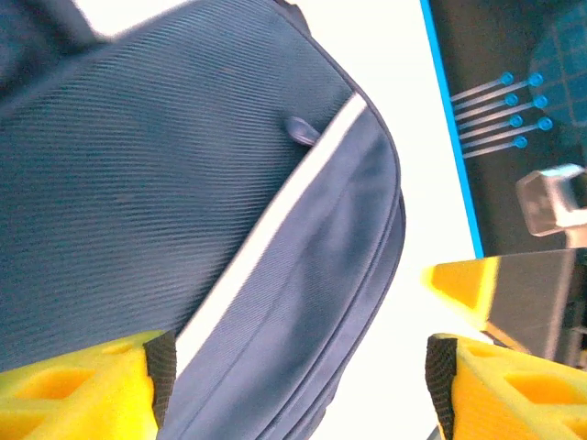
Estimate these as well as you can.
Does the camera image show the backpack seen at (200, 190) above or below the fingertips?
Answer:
above
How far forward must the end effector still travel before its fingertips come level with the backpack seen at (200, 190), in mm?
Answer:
roughly 83 millimeters
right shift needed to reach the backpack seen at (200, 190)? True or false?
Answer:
false
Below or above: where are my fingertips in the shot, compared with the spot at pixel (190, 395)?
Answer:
above
